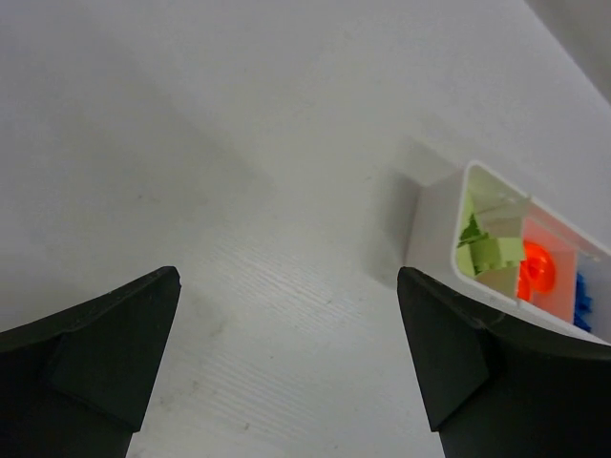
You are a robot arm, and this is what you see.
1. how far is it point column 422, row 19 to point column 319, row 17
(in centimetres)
12.3
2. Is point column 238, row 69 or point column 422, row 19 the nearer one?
point column 238, row 69
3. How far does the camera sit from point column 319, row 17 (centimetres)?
30.8
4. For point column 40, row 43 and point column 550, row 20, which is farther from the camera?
point column 550, row 20
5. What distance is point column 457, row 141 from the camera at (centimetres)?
36.2
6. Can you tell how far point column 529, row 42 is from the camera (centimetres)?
44.7
